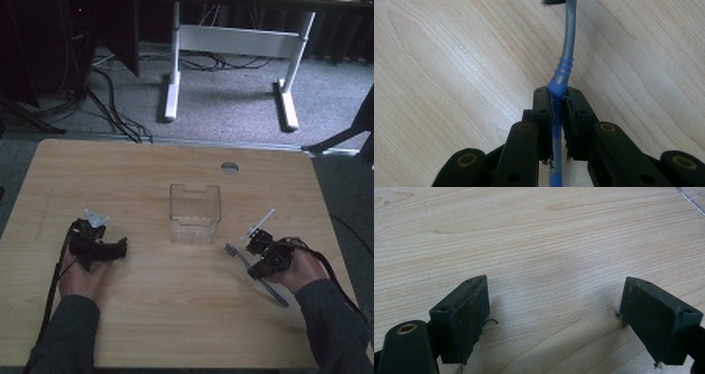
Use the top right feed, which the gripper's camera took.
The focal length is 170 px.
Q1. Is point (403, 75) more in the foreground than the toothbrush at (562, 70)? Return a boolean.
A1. false

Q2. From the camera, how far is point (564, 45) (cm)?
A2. 9.1 centimeters from the camera.

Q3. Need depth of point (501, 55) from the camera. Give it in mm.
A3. The camera is 134 millimeters from point (501, 55).

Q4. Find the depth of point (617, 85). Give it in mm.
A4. Around 133 millimeters.

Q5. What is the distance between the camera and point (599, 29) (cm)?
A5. I'd estimate 12.9 centimeters.

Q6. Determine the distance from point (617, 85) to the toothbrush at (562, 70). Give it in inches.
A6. Best guess: 2.5 inches.

